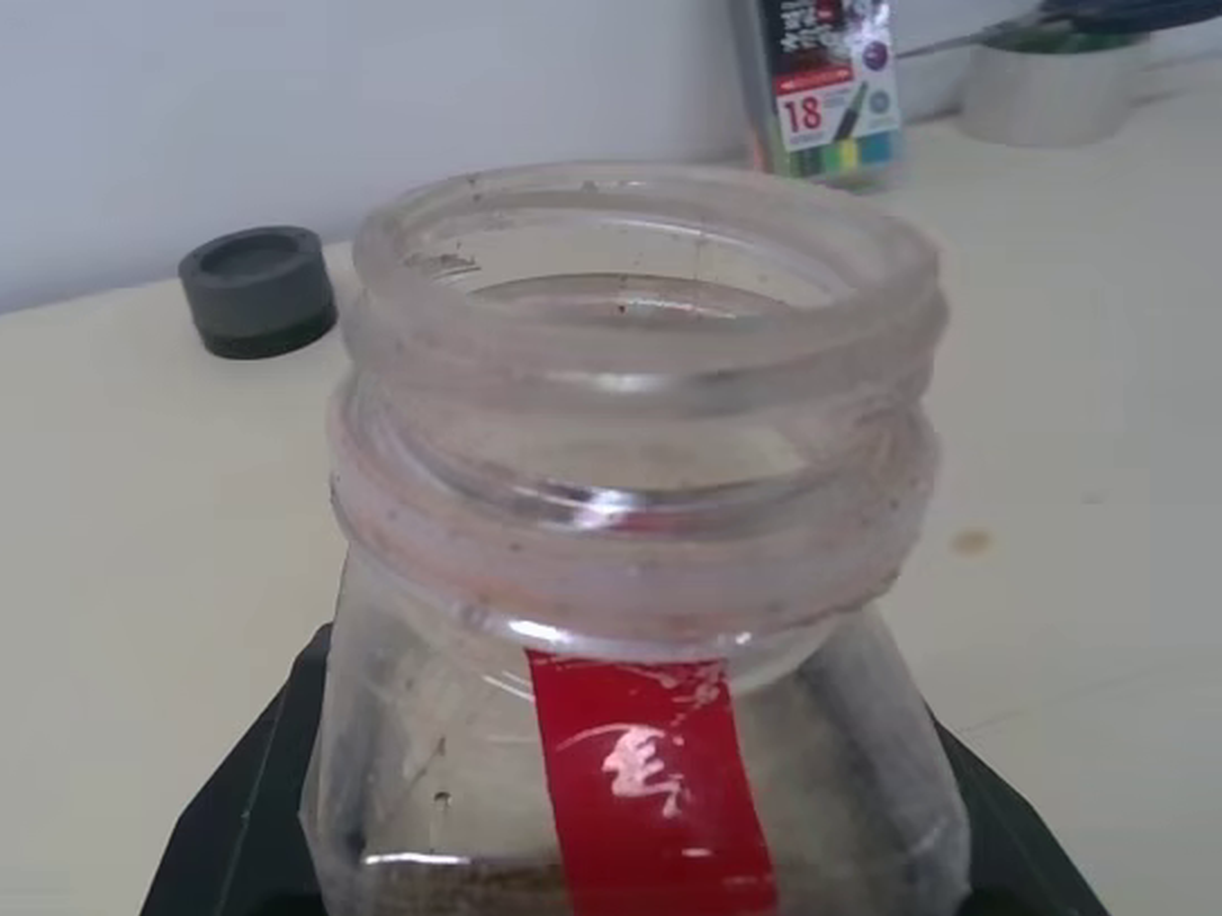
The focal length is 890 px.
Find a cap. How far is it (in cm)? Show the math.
Location: (259, 286)
Opposite edges: (193, 310), (326, 276)
Apparent size = √((326 − 193)² + (310 − 276)²) = 137 px
Real size ≈ 6.1 cm
Depth = focal length × real size / apparent size = 890 × 6.1 / 137 = 39.6 cm
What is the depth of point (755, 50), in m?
0.435
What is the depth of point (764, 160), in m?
0.456
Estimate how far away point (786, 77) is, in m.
0.432
